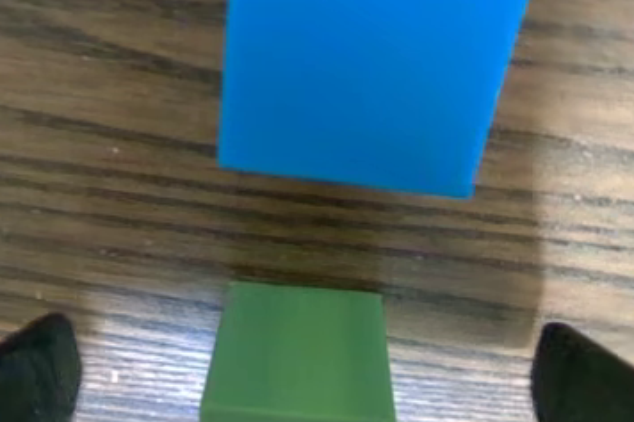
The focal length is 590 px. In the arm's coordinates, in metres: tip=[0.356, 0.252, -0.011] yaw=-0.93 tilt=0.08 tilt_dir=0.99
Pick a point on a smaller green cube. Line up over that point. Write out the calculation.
Smaller green cube: pixel (300, 376)
Going straight down, the gripper lands at: (303, 349)
Offset right in the picture: about 0.000 m
Offset up in the picture: about 0.009 m (as if seen from straight overhead; perspective puts the point's pixel below the landing spot)
Picture right, in the arm's axes = (cos(yaw), sin(yaw)) = (cos(-0.93), sin(-0.93)) = (0.598, -0.802)
Picture up, in the arm's axes = (-sin(yaw), cos(yaw)) = (0.802, 0.598)
Move = offset right * picture right + offset up * picture up = 0.000 * (0.598, -0.802) + 0.009 * (0.802, 0.598) = (0.007, 0.005) m
New position = tip + move = (0.356, 0.252) + (0.007, 0.005) = (0.363, 0.257) m
Length of the move = sqrt(0.007^2 + 0.005^2) = 0.009 m
Lined up already (within 0.02 m)? 0.009 < 0.02, so yes
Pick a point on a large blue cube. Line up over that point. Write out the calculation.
Large blue cube: pixel (378, 40)
Going straight down, the gripper lands at: (303, 349)
Offset right in the picture: about 0.007 m
Offset up in the picture: about 0.057 m
Picture right, in the arm's axes = (cos(yaw), sin(yaw)) = (cos(-0.93), sin(-0.93)) = (0.598, -0.802)
Picture up, in the arm's axes = (-sin(yaw), cos(yaw)) = (0.802, 0.598)
Move = offset right * picture right + offset up * picture up = 0.007 * (0.598, -0.802) + 0.057 * (0.802, 0.598) = (0.050, 0.028) m
New position = tip + move = (0.356, 0.252) + (0.050, 0.028) = (0.406, 0.280) m
Length of the move = sqrt(0.050^2 + 0.028^2) = 0.057 m
Lined up already (within 0.02 m)? 0.057 >= 0.02, so no
